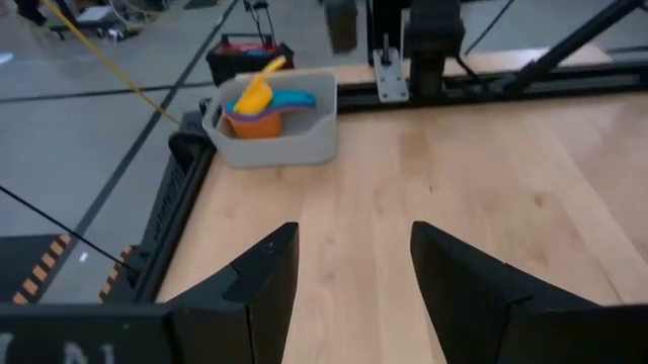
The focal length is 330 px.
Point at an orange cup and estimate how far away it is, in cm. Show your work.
Pixel: (259, 129)
Edge pixels: (233, 127), (281, 124)
Size in pixels = sqrt((281 - 233)**2 + (127 - 124)**2) = 48 px
Real size ~ 7.7 cm
Depth = focal length * real size / size in pixels = 330 * 7.7 / 48 = 52.9 cm
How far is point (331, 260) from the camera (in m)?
0.38
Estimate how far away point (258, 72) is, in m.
1.81
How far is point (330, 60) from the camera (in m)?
2.42
